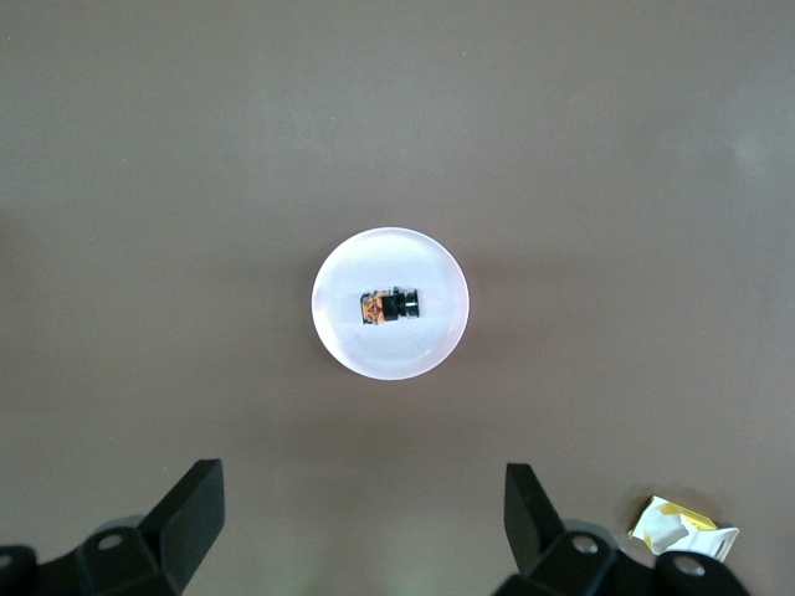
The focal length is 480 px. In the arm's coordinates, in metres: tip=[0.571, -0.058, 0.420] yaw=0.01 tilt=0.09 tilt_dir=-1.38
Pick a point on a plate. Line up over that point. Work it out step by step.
Plate: at (381, 257)
Where the gripper would land: (382, 279)
Error right in the picture ≈ 0.000 m
Error up in the picture ≈ 0.027 m
Picture right, in the arm's axes = (cos(yaw), sin(yaw)) = (cos(0.01), sin(0.01)) = (1.000, 0.010)
Picture up, in the arm's axes = (-sin(yaw), cos(yaw)) = (-0.010, 1.000)
Move = error right * picture right + error up * picture up = 0.000 * (1.000, 0.010) + 0.027 * (-0.010, 1.000) = (0.000, 0.027) m
New position = tip + move = (0.571, -0.058) + (0.000, 0.027) = (0.571, -0.031) m
Distance to move = sqrt(0.000^2 + 0.027^2) = 0.027 m
Lined up to begin with (within 0.02 m)? 0.027 >= 0.02, so no
